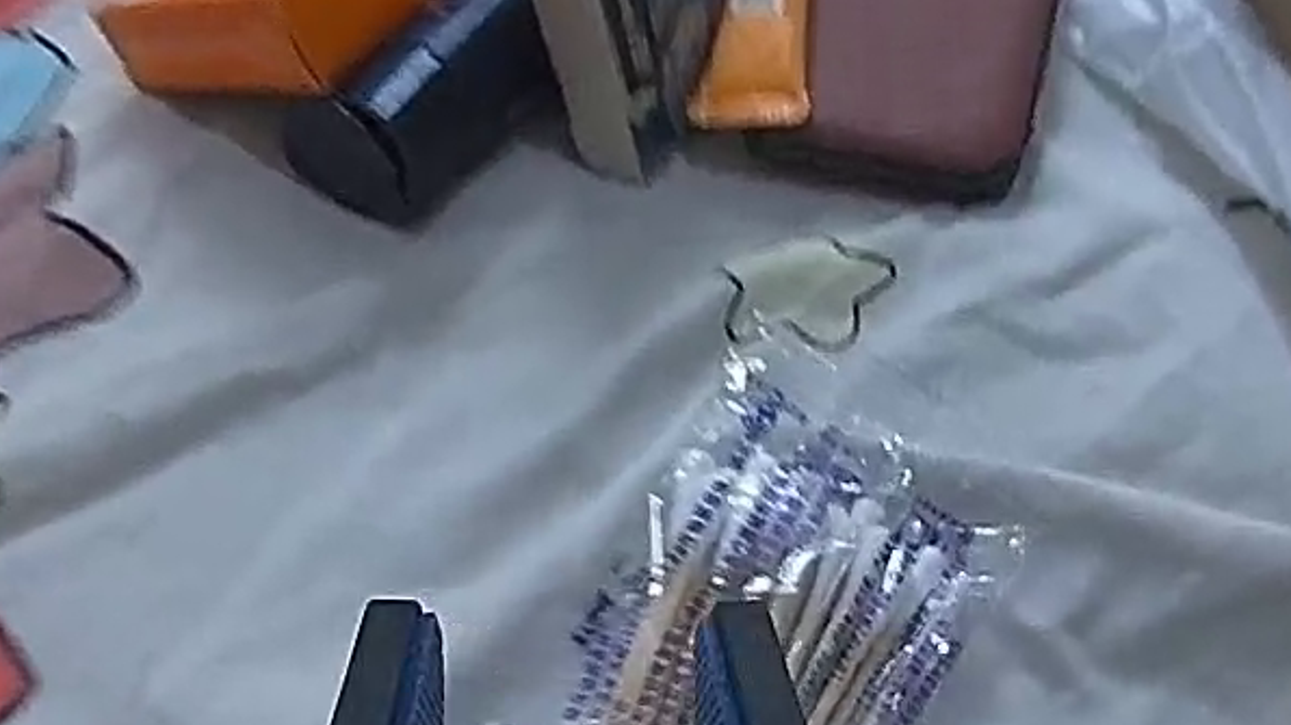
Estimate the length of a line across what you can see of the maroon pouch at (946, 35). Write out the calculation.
Actual size ≈ 5.3 cm
Opposite edges: (812, 1), (1047, 62)
Size in pixels = √((1047 - 812)² + (62 - 1)²) = 243 px
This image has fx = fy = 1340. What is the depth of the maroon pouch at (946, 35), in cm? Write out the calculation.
Depth = focal length · actual size / size in pixels = 1340 · 5.3 / 243 = 29.2 cm
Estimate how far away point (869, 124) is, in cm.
26.1
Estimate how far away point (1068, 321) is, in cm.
23.9
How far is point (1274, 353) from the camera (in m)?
0.23
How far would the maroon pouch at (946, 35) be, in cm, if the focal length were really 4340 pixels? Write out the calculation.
Depth = focal length · actual size / size in pixels = 4340 · 5.3 / 243 = 94.7 cm
